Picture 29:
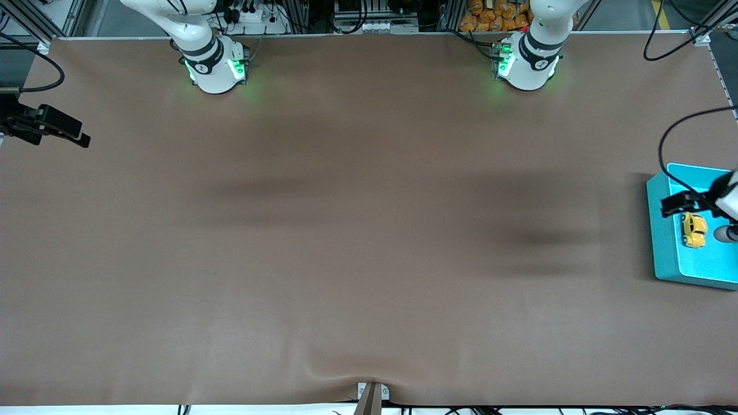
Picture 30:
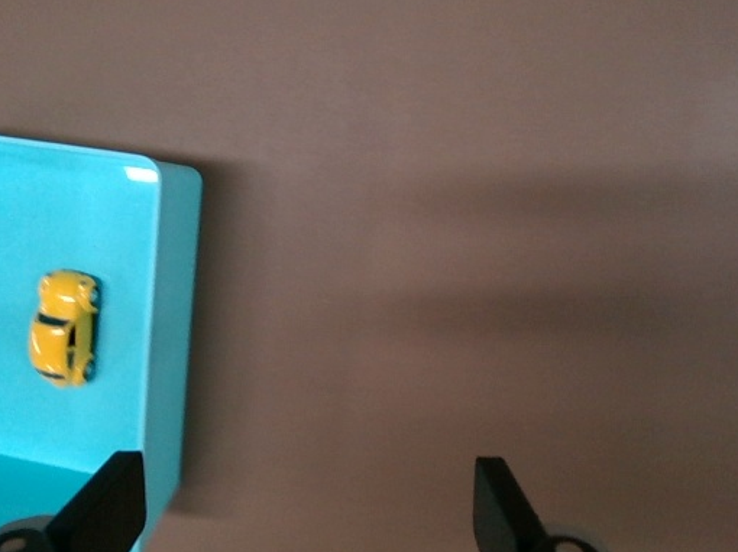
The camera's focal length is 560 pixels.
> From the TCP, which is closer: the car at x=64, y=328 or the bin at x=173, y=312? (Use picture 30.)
the bin
